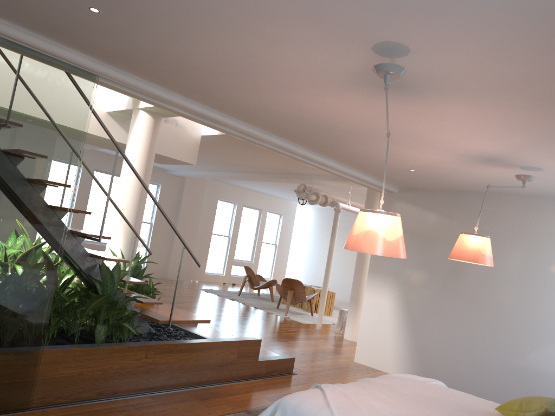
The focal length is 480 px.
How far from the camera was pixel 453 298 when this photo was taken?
5626 mm

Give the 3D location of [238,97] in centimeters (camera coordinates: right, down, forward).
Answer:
(-28, -80, 348)

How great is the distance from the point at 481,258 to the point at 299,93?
1967 millimetres

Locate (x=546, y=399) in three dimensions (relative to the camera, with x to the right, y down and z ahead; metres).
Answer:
(1.49, 1.06, 2.67)

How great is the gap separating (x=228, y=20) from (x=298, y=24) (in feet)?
1.13

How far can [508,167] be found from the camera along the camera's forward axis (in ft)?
13.8

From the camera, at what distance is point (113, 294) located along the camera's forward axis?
378cm

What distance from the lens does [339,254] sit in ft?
49.6

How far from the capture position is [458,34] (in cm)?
203

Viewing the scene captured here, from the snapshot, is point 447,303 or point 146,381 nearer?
point 146,381

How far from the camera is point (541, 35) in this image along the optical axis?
192cm

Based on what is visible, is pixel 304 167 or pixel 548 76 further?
pixel 304 167

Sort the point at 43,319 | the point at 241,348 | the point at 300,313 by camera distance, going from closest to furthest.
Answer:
the point at 43,319 < the point at 241,348 < the point at 300,313

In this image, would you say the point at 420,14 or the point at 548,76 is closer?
the point at 420,14

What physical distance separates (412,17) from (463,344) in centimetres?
450

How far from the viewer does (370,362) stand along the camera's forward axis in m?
6.19

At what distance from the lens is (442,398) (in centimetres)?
300

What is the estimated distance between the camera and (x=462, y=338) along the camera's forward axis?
5.49m

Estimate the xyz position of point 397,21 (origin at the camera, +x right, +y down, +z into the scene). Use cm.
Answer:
(50, -78, 201)

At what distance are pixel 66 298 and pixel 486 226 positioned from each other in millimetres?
4448

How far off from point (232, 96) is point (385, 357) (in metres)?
4.10

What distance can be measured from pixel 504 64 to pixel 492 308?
12.5ft

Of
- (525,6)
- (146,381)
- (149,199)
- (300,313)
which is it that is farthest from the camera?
(149,199)
